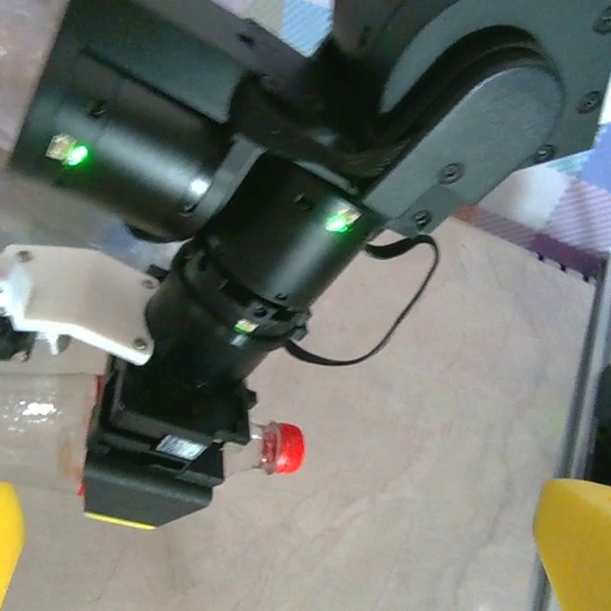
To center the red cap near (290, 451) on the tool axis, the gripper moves 0.4 inches right and 5.3 inches down.
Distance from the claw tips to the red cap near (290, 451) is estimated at 8.6 inches.
